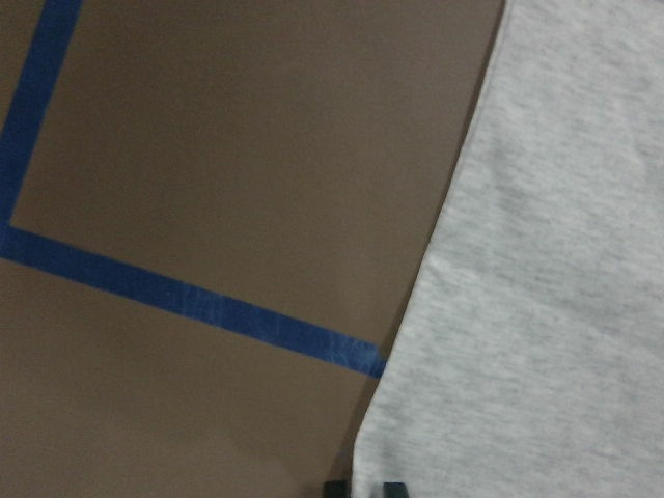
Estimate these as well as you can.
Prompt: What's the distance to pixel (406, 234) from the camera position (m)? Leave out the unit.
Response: 0.150

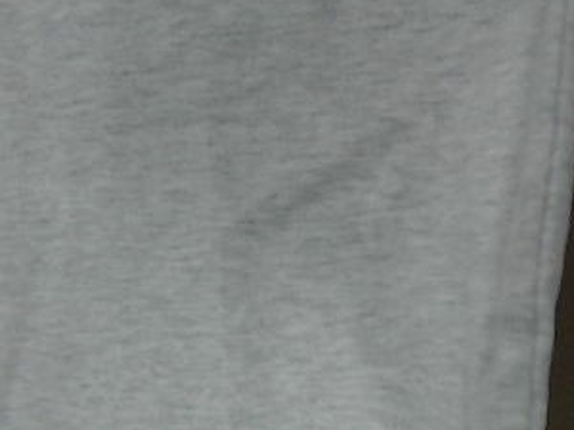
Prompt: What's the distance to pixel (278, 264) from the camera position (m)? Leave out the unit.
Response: 0.241

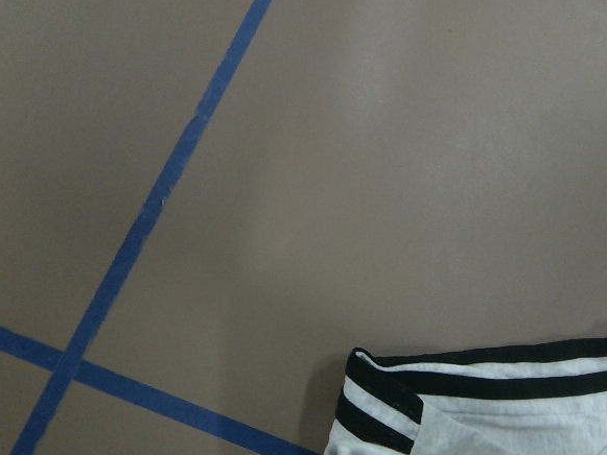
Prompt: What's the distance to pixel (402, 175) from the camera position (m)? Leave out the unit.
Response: 0.295

